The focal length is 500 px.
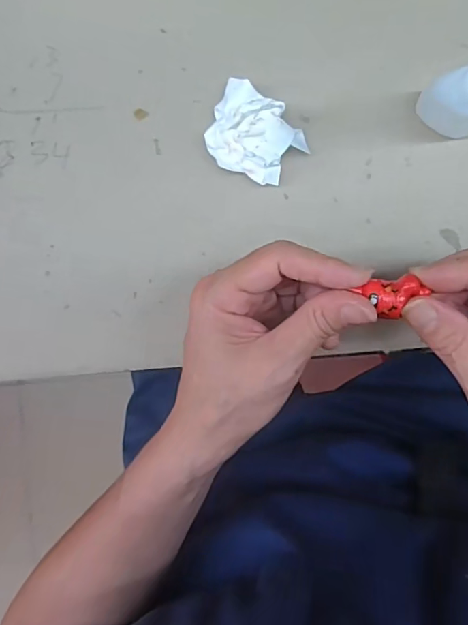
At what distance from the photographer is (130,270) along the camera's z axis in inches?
12.33

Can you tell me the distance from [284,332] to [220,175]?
0.397 feet

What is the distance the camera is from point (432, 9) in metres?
0.272

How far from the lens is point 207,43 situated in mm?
298

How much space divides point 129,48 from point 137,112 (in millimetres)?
40

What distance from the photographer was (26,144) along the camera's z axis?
0.318m

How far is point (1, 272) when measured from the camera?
12.79 inches

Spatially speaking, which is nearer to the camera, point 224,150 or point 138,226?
point 224,150

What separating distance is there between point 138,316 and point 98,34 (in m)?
0.178

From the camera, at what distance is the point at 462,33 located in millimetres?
269

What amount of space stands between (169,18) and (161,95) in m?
0.047

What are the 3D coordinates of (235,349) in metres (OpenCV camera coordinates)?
(0.001, 0.016, 0.229)

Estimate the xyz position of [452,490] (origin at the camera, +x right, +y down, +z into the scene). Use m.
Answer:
(0.152, 0.123, 0.347)

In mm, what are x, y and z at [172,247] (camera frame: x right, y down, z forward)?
(-37, -40, 307)

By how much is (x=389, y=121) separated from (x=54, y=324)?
24.0 centimetres

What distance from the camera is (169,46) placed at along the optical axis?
30.0cm

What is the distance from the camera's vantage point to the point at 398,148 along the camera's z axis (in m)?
0.281

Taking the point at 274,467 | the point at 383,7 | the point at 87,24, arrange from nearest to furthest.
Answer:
1. the point at 383,7
2. the point at 87,24
3. the point at 274,467

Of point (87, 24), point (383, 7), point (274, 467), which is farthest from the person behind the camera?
point (274, 467)

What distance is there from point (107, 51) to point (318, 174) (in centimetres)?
15.3

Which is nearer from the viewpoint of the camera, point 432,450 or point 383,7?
point 383,7

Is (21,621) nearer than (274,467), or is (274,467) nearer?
(21,621)

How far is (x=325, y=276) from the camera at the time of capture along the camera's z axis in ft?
0.710
